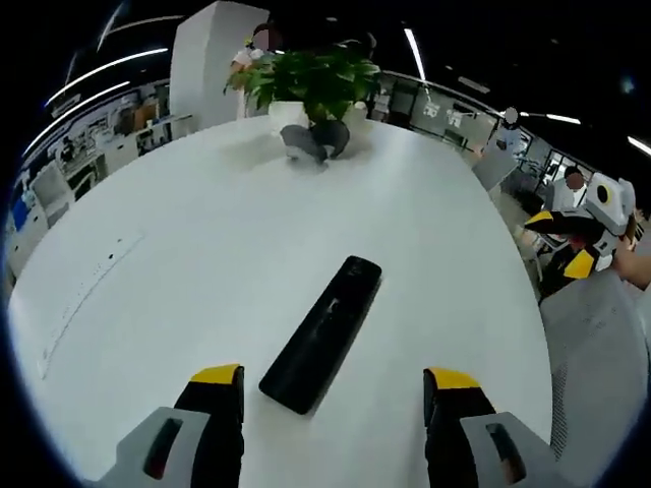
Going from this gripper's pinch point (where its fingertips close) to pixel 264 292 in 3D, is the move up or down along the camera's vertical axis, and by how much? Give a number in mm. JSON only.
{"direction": "up", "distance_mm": 23}

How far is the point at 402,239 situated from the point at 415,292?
0.09m

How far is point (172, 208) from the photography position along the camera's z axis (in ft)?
0.85

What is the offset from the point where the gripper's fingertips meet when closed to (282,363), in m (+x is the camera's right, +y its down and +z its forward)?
(-0.035, 0.020, 0.010)

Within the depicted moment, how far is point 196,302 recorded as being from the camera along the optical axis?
165mm

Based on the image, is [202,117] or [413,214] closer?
[413,214]

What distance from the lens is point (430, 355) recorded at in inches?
6.46

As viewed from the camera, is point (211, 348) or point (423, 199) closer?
point (211, 348)

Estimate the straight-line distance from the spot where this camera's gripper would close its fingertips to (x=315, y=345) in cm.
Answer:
2.8

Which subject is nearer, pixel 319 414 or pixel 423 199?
pixel 319 414

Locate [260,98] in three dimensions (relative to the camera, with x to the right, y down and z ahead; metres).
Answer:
(-0.186, -0.401, 0.389)

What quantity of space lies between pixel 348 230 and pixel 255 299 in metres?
0.14

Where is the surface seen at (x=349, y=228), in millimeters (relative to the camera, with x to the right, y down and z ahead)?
(16, -43, 273)

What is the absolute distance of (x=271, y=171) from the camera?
0.37 m

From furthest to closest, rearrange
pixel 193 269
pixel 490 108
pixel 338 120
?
pixel 490 108 → pixel 338 120 → pixel 193 269

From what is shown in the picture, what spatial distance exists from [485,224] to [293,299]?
40.8 centimetres

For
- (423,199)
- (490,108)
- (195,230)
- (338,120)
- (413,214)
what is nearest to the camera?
(195,230)

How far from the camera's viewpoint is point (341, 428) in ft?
0.38

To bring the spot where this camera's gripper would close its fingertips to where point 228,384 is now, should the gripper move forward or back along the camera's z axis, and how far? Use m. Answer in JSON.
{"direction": "back", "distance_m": 0.048}

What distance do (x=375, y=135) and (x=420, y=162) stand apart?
297mm

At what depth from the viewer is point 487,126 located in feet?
12.59

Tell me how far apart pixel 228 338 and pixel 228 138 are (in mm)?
660

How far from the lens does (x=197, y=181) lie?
325mm

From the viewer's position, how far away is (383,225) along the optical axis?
0.957 feet

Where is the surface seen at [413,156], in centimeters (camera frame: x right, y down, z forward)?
(25.4, -35.2, 62.2)

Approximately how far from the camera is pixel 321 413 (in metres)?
0.12

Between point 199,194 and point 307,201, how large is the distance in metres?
0.19
